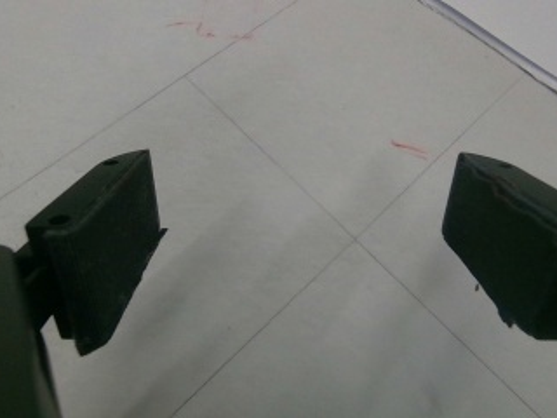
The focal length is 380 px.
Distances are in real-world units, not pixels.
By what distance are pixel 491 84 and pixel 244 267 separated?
12.3cm

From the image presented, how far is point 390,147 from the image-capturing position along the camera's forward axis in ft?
0.461

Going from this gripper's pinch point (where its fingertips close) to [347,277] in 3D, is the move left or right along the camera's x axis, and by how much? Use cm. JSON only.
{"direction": "right", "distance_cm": 1.8}

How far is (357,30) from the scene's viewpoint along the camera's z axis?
161 mm

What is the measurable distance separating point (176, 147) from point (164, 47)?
0.048m

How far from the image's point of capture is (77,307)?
7.1 centimetres

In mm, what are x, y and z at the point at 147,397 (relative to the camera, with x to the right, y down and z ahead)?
(-38, 54, 108)

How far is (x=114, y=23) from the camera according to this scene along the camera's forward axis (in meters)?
0.160

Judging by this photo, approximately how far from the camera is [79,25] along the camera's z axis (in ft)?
0.522

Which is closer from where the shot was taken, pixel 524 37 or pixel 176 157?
pixel 176 157

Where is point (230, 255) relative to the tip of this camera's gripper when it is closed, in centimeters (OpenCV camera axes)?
(-2.0, 2.0, 1.6)

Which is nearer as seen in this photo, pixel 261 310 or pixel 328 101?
pixel 261 310

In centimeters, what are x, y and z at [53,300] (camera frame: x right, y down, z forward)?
(-4.3, 1.7, 7.1)

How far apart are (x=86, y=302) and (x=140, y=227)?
0.025 metres

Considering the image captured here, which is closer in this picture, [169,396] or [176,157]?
[169,396]

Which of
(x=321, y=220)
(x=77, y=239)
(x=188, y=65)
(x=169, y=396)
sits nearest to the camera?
(x=77, y=239)

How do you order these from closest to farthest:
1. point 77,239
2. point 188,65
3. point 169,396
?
point 77,239 < point 169,396 < point 188,65

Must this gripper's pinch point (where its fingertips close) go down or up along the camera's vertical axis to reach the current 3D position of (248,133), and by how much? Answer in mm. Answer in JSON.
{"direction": "up", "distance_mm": 24}

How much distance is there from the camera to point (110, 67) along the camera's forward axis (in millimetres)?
151

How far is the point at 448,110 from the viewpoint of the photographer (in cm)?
14.7

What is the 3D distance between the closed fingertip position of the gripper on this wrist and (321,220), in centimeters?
2.5

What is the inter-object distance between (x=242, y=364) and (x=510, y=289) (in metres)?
0.074

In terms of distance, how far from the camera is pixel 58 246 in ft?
0.216

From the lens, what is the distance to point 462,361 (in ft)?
0.372

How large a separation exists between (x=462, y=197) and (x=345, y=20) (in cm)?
10.8

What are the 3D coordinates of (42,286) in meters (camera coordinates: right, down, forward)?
(-0.043, 0.014, 0.069)

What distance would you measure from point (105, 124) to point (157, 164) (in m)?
0.027
